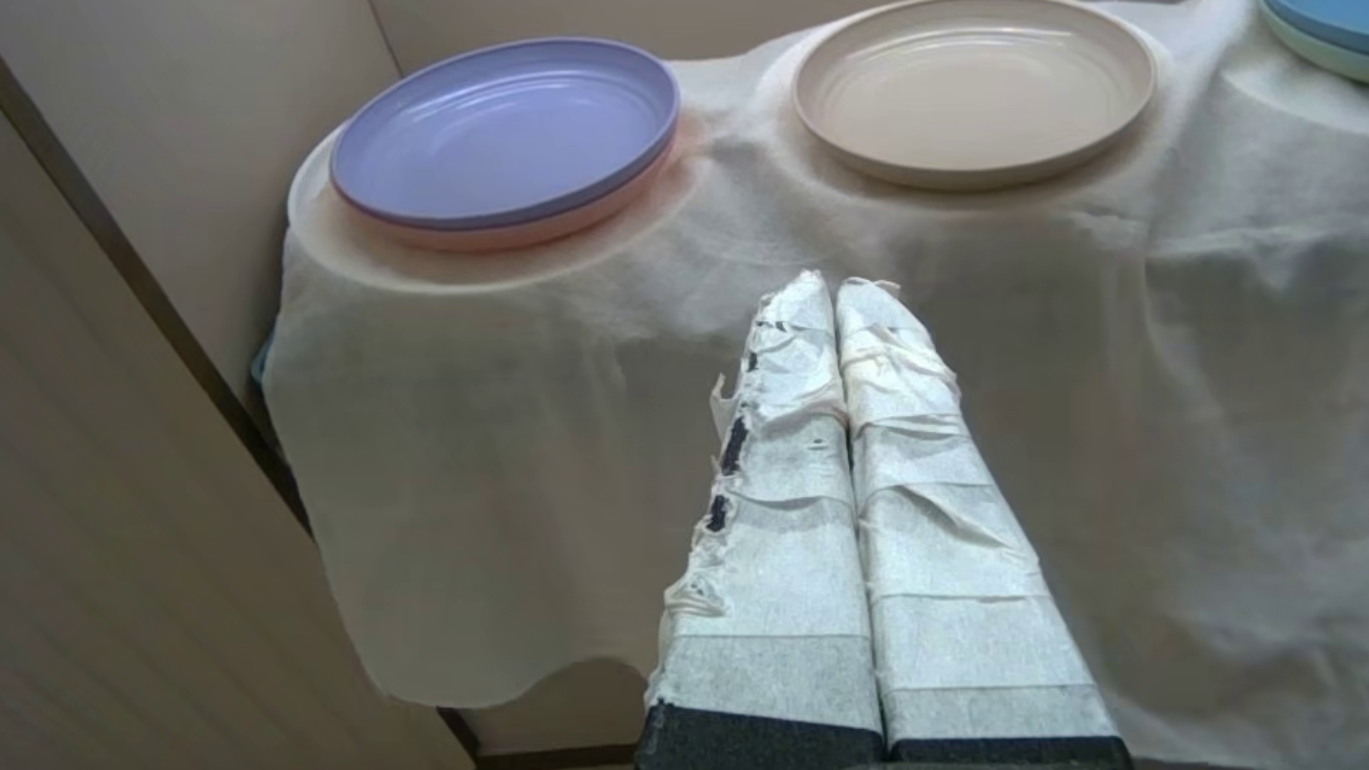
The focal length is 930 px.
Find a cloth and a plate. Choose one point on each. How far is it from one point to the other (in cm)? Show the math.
Cloth: at (1300, 331), depth ≈ 45.9 cm
Plate: at (964, 90), depth ≈ 53.8 cm
Difference in the image plane ≈ 20.7 cm
Depth difference = 53.8 - 45.9 = 7.9 cm
Straight-line distance = √(difference in the image plane² + depth difference²) = √(20.7² + 7.9²) = 22.2 cm
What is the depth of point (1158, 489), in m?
0.483
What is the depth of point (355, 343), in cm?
46.7
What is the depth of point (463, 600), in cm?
51.2
